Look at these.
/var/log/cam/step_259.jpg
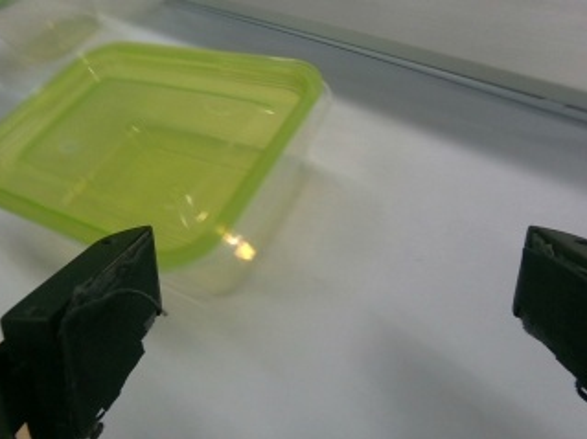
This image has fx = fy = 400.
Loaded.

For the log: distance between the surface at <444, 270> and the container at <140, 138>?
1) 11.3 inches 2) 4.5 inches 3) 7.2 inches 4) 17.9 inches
3
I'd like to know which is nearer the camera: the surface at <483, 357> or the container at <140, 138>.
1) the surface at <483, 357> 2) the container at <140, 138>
1
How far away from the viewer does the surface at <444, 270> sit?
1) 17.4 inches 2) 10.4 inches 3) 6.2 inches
3
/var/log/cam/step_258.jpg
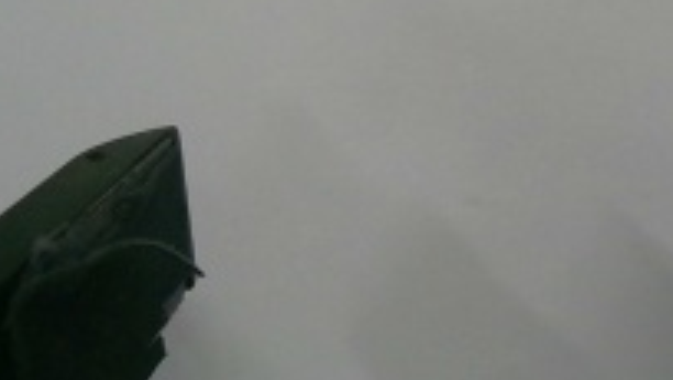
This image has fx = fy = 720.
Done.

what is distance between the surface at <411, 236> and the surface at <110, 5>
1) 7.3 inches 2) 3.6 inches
2
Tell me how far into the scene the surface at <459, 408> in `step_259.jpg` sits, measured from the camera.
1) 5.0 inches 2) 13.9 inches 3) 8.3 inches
1
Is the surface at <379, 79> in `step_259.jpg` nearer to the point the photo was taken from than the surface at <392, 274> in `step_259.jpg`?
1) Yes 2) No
2
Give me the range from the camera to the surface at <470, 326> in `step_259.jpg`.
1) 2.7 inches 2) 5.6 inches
2
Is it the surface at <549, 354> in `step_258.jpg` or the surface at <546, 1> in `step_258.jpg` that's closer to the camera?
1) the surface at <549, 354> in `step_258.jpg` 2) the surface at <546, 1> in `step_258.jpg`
1
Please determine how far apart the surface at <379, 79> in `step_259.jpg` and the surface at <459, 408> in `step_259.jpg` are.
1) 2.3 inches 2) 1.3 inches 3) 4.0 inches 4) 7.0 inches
4
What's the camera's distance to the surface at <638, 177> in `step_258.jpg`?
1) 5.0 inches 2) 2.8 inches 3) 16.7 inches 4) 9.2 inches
1
